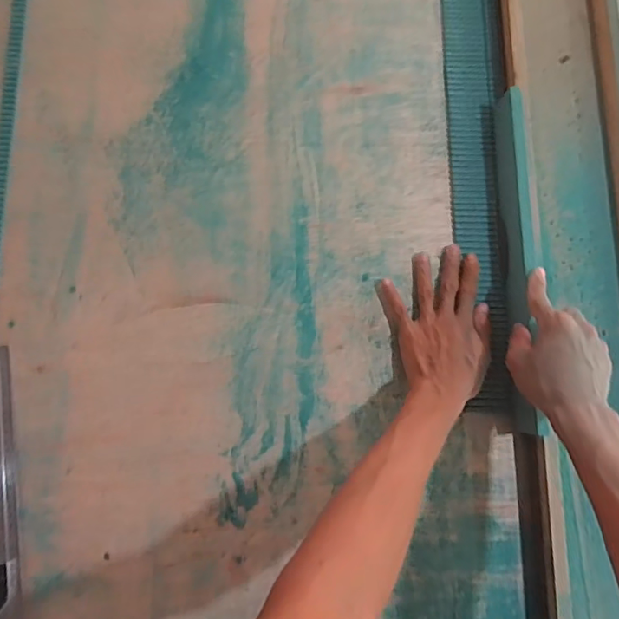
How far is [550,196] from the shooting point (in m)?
0.614

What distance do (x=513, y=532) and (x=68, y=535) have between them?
0.487 metres

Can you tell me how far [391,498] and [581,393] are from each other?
7.67 inches

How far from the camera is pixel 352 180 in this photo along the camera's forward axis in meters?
0.618

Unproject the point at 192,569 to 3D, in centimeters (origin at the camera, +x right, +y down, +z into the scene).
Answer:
(-12.7, 28.0, 54.0)

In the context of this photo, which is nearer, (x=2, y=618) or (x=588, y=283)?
(x=2, y=618)

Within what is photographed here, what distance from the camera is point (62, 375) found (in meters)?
0.562

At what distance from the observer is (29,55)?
23.43 inches

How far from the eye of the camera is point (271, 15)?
638mm

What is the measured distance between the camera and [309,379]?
579mm

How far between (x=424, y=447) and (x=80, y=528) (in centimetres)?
37.8

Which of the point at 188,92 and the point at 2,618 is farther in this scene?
the point at 188,92

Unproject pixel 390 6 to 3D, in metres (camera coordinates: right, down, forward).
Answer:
(0.109, -0.410, 0.665)

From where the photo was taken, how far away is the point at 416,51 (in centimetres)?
64.3

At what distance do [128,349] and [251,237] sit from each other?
0.640 feet

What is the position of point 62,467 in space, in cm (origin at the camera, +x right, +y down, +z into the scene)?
(-27.6, 17.6, 54.8)

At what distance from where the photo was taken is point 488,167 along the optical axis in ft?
2.051

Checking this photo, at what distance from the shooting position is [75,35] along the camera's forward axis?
23.51 inches

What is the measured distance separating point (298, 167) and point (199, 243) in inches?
6.09

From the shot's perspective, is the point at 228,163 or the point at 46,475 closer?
the point at 46,475

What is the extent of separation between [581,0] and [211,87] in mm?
494
